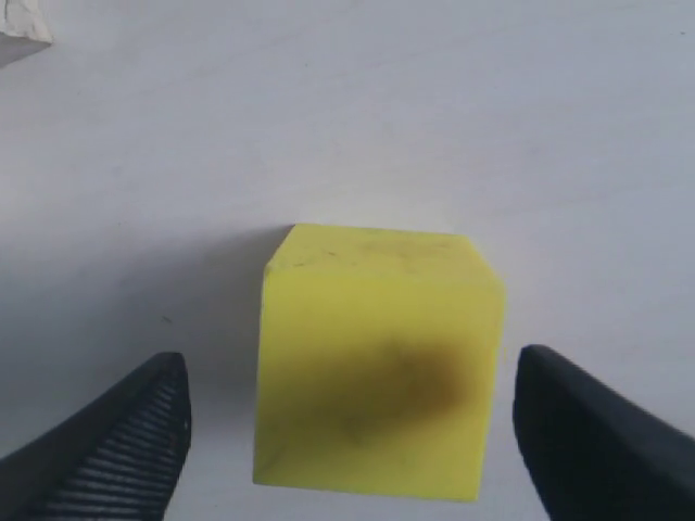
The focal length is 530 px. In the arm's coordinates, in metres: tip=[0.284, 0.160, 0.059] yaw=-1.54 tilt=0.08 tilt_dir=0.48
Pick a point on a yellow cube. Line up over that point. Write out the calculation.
Yellow cube: pixel (382, 319)
Where the gripper would land: (352, 357)
Gap right in the image ≈ 0.006 m
Gap up in the image ≈ 0.010 m
Image right, in the arm's axes = (cos(yaw), sin(yaw)) = (cos(-1.54), sin(-1.54)) = (0.031, -1.000)
Image up, in the arm's axes = (-sin(yaw), cos(yaw)) = (1.000, 0.031)
Move = gap right * image right + gap up * image up = 0.006 * (0.031, -1.000) + 0.010 * (1.000, 0.031) = (0.010, -0.006) m
New position = tip + move = (0.284, 0.160) + (0.010, -0.006) = (0.294, 0.154) m
Distance to move = sqrt(0.010^2 + (-0.006)^2) = 0.012 m
Lined up already (within 0.02 m)? 0.012 < 0.02, so yes
